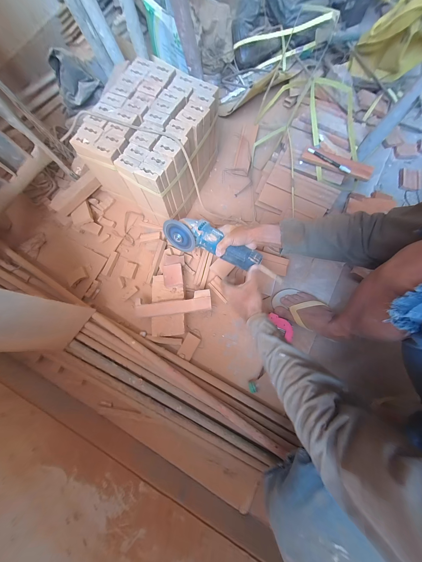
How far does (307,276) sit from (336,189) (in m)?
0.30

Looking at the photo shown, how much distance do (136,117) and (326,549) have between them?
36.34 inches

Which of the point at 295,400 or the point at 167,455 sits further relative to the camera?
the point at 167,455

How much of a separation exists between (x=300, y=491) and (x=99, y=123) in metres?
0.91

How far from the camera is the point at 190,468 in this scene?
508mm

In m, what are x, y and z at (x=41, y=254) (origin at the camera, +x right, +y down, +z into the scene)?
(-0.611, -0.097, 0.645)

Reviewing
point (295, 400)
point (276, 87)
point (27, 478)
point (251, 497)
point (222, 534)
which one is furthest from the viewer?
point (276, 87)

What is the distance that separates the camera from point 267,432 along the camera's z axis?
0.48 meters

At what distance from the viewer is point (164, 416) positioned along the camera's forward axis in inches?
20.22

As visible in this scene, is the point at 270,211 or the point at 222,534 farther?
the point at 270,211

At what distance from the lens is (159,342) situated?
1.905 ft

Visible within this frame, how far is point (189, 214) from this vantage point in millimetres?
676

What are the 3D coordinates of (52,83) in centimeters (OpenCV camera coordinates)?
(-63.1, -78.9, 71.4)

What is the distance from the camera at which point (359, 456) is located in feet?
0.70

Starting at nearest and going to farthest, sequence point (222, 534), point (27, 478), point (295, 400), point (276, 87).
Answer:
point (295, 400)
point (27, 478)
point (222, 534)
point (276, 87)

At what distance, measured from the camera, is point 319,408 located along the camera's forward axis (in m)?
0.26

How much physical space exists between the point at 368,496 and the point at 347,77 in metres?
1.12

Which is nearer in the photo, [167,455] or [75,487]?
[75,487]

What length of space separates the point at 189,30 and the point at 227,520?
1216 mm

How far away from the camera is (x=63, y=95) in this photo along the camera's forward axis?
0.66 m

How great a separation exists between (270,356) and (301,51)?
1.17 metres

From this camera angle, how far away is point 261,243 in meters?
0.44

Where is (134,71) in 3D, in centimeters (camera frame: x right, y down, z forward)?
(-22.0, -60.2, 51.5)
